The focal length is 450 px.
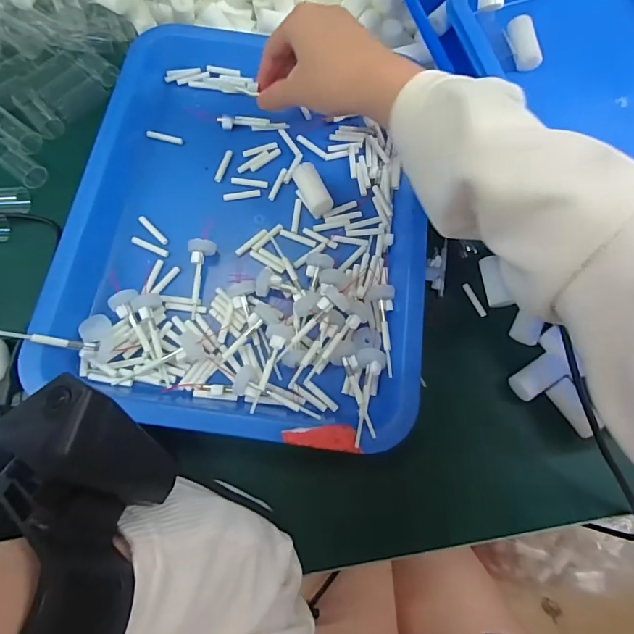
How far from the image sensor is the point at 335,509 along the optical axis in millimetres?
361

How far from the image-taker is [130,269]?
0.339 metres

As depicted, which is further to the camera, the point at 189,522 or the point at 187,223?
the point at 187,223

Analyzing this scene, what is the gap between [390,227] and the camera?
35.9 cm

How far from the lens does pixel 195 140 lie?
0.377 m

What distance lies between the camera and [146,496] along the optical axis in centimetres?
19.3

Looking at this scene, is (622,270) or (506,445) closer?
(622,270)

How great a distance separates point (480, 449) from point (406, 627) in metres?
0.249

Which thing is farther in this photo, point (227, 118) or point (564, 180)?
point (227, 118)

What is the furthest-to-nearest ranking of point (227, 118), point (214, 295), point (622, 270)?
1. point (227, 118)
2. point (214, 295)
3. point (622, 270)

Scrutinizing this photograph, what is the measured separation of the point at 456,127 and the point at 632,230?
94 millimetres

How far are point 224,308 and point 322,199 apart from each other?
0.115m

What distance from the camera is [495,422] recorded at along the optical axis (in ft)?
1.190

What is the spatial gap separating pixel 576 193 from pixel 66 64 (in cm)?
45.4

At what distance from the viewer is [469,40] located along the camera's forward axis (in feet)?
1.108

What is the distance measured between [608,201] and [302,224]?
0.217 m

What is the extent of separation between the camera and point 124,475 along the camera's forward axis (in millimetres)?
179

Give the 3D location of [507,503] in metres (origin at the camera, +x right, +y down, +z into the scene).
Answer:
(0.146, 0.141, 0.356)

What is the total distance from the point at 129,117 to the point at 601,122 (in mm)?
424

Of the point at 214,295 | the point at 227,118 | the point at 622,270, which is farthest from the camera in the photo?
the point at 227,118

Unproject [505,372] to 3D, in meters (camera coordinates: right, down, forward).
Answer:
(0.150, 0.043, 0.361)

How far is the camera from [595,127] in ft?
1.313

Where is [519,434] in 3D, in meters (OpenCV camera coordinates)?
(0.158, 0.090, 0.356)
